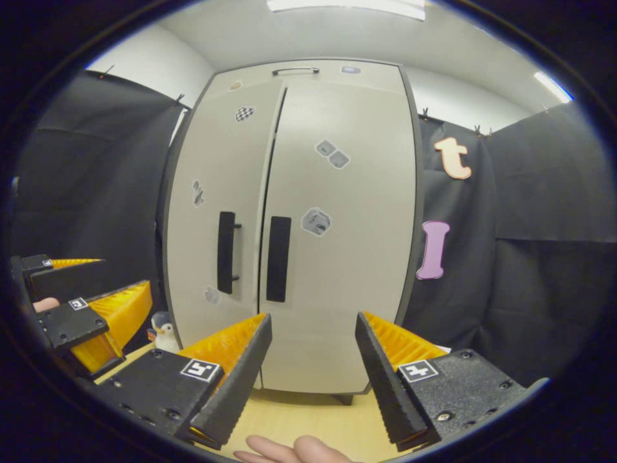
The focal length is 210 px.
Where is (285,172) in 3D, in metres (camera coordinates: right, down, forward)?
(-0.036, -0.101, 0.300)

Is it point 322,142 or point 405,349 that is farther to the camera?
point 322,142

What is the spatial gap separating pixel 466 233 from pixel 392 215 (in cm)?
75.3

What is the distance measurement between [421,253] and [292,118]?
31.74 inches

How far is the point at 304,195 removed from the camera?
0.30 metres

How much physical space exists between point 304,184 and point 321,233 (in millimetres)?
86

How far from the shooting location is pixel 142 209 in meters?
0.73

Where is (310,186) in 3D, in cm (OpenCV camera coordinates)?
(0.3, -7.6, 29.8)

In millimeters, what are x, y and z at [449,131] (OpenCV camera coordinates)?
(716, -588, 748)

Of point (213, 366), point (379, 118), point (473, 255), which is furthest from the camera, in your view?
point (473, 255)

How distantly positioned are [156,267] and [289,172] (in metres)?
0.91

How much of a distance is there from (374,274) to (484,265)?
2.836 feet

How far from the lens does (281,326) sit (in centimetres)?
30.7

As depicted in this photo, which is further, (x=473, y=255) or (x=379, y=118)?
(x=473, y=255)

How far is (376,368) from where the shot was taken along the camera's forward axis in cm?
7.7

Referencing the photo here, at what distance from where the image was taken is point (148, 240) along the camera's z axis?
2.485 feet

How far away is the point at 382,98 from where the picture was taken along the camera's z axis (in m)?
0.28

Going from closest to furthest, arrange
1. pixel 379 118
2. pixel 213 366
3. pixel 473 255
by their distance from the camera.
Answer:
1. pixel 213 366
2. pixel 379 118
3. pixel 473 255

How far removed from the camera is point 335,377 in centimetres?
30.8

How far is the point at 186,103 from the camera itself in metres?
0.87

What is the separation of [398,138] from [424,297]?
0.84m

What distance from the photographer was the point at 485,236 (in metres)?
0.71
